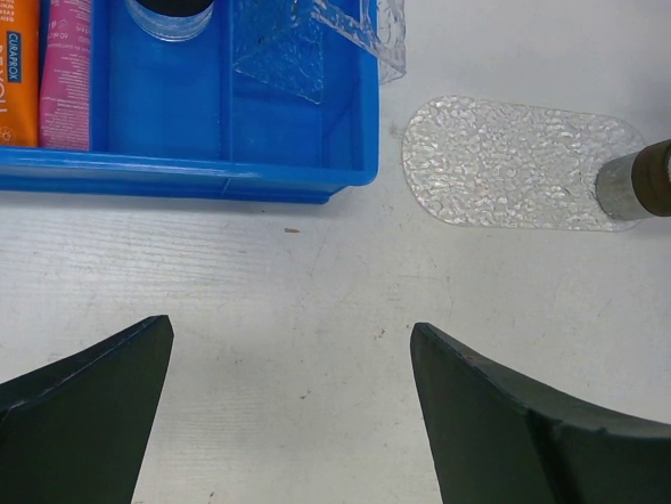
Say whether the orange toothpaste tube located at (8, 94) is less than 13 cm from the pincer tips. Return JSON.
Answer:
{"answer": false}
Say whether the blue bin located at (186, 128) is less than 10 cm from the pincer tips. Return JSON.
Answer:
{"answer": false}
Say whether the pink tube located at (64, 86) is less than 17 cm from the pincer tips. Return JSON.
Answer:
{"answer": false}
